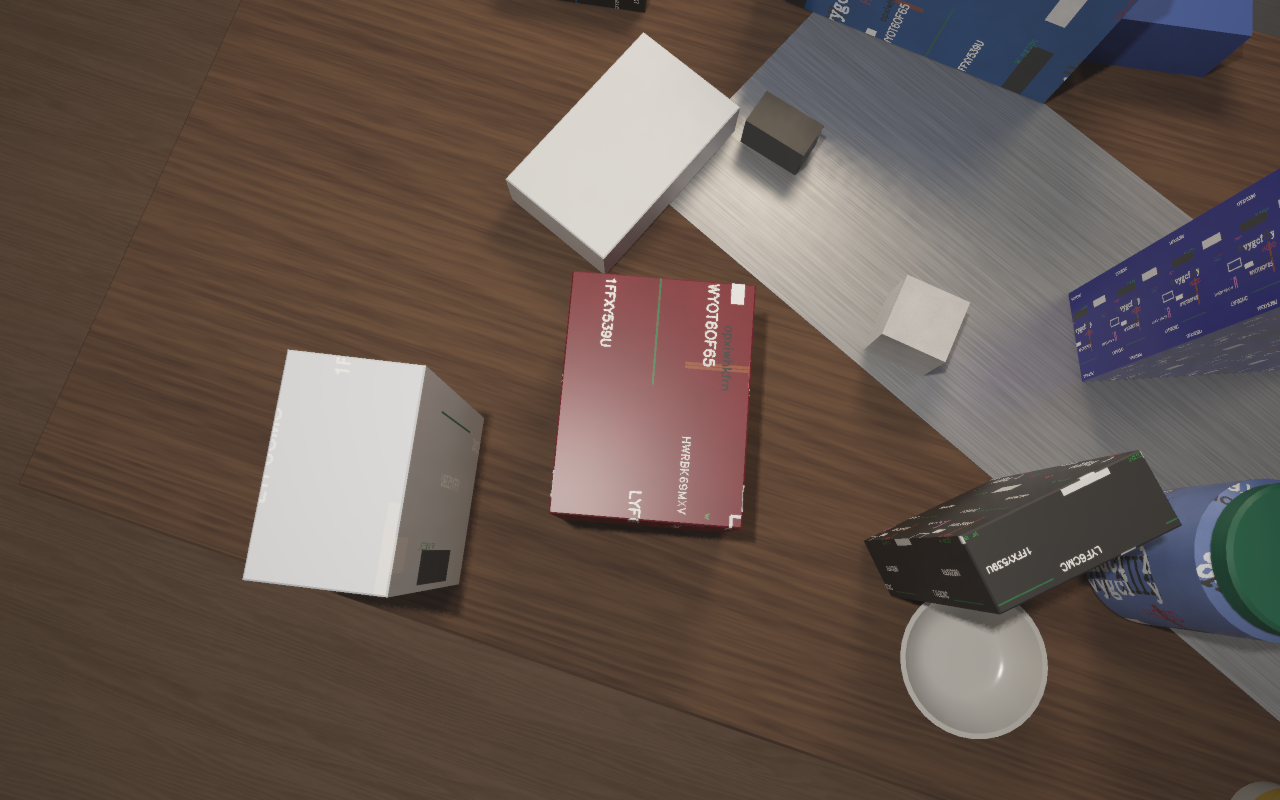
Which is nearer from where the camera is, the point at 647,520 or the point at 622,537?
the point at 647,520

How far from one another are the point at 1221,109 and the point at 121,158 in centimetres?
149.2

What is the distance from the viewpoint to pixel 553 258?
55.6 centimetres

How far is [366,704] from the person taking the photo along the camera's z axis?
1232mm

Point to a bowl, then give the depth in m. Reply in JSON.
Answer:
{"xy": [974, 668], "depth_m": 0.508}

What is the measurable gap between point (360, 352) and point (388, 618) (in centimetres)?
81.6

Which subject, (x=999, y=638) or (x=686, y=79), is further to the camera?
(x=686, y=79)

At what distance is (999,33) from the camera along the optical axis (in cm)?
53.4

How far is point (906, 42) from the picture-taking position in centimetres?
57.7

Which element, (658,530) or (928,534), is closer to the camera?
(928,534)

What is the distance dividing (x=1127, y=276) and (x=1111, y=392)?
0.291 ft

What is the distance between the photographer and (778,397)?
1.775ft

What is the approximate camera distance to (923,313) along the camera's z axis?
0.508 metres

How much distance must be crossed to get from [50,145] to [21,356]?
35.4 cm

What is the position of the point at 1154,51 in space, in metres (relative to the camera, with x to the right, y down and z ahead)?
(0.344, -0.233, 0.564)

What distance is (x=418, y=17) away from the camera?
58.6cm

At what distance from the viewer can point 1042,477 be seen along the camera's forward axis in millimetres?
434

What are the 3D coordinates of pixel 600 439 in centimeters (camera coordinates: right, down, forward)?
(-2.1, 2.1, 44.7)
